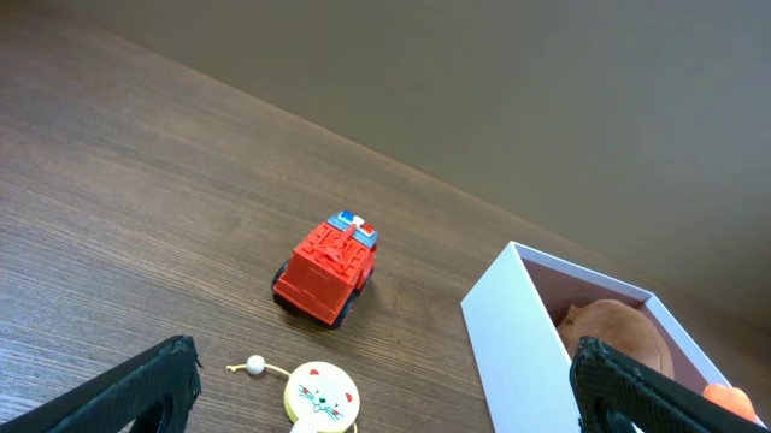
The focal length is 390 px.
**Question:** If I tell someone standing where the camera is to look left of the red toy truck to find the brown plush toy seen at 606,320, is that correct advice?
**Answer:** no

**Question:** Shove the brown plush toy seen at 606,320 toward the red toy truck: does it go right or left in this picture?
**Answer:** left

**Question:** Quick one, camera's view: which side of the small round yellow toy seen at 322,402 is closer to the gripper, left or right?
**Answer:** right

